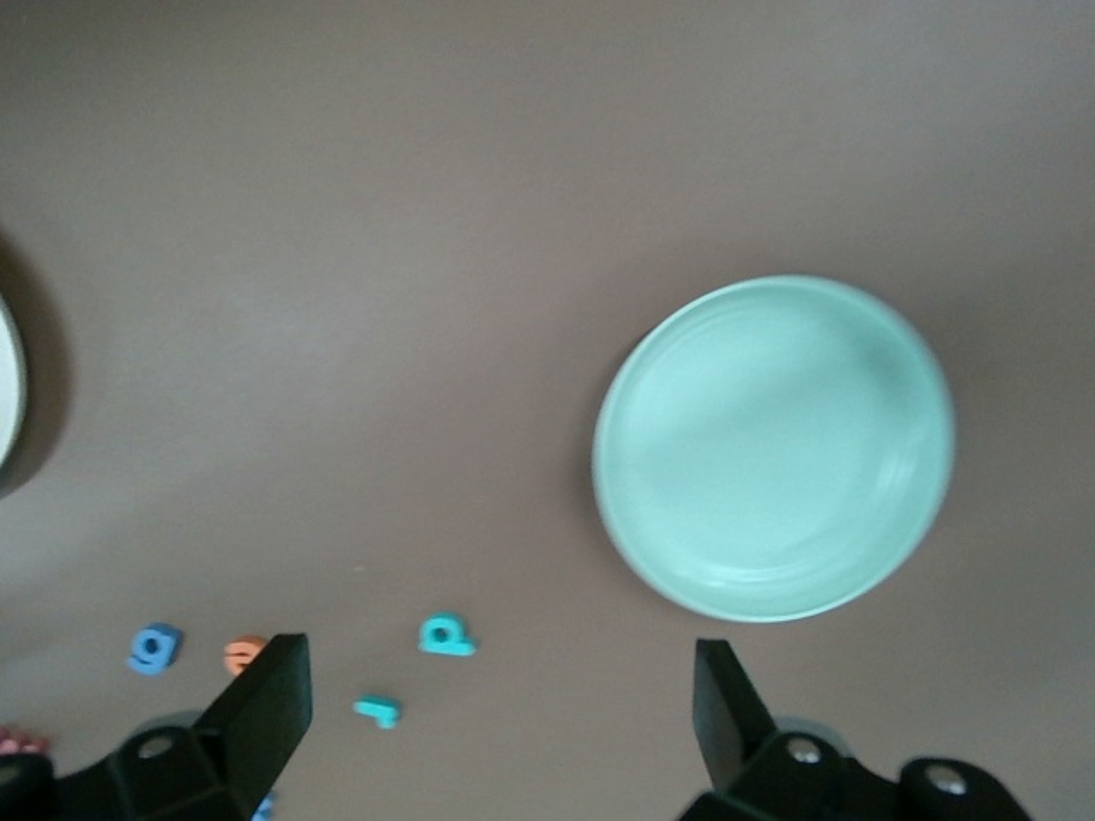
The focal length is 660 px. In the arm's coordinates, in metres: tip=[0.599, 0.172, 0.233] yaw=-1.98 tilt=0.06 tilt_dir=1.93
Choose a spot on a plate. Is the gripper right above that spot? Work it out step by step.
Plate: at (774, 443)
Going straight down, the gripper lands at: (545, 451)
Gap right in the image ≈ 0.135 m
Gap up in the image ≈ 0.004 m
Image right, in the arm's axes = (cos(yaw), sin(yaw)) = (cos(-1.98), sin(-1.98)) = (-0.398, -0.917)
Image up, in the arm's axes = (-sin(yaw), cos(yaw)) = (0.917, -0.398)
Move = gap right × image right + gap up × image up = 0.135 × (-0.398, -0.917) + 0.004 × (0.917, -0.398) = (-0.050, -0.125) m
Target = tip + move = (0.599, 0.172) + (-0.050, -0.125) = (0.549, 0.047) m
Distance to move = √((-0.050)² + (-0.125)²) = 0.135 m
Lined up (within 0.02 m)? 0.135 ≥ 0.02, so no
